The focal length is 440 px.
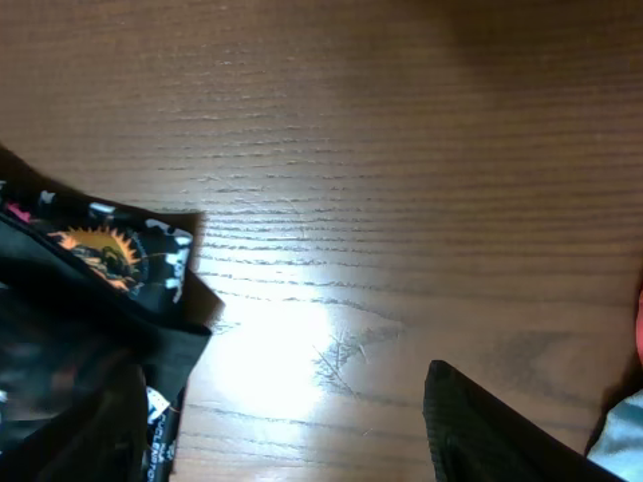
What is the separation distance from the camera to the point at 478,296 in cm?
21.5

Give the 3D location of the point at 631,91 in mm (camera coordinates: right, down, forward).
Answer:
(122, -59, 181)

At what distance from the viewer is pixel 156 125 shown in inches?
7.49

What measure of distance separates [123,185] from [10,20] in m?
0.08

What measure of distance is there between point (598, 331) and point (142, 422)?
0.699 ft

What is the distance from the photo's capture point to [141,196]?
7.97 inches

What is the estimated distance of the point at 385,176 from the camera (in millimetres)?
196

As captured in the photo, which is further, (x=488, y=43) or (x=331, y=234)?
(x=331, y=234)

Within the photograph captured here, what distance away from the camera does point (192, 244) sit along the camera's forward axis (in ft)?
0.69

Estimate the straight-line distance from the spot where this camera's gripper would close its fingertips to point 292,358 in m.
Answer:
0.14

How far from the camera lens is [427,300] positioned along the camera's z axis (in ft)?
0.71

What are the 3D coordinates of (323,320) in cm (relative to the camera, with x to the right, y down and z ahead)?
(0.1, 4.1, 22.3)

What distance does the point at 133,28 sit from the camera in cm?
17.6

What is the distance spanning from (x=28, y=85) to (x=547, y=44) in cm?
22.1

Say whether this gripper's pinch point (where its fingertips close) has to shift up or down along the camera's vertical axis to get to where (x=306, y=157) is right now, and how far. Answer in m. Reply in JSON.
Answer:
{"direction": "up", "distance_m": 0.072}

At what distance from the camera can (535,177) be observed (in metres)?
0.19

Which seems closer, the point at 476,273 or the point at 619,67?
the point at 619,67

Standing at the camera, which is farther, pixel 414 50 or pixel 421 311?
pixel 421 311

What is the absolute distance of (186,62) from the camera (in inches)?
7.11

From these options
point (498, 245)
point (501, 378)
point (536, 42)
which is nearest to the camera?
point (536, 42)

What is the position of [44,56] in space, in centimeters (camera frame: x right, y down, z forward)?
(-12.3, -8.2, 18.1)

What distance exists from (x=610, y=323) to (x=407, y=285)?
0.316ft

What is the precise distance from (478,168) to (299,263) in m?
0.09

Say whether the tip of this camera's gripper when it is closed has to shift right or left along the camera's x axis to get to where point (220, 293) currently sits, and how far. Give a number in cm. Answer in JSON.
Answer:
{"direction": "left", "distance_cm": 4.3}

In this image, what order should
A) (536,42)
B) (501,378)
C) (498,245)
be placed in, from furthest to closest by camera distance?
1. (501,378)
2. (498,245)
3. (536,42)

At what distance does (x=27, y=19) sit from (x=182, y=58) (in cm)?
7.1

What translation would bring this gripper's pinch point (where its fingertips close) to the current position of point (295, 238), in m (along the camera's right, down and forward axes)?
(-0.004, -0.035, 0.113)
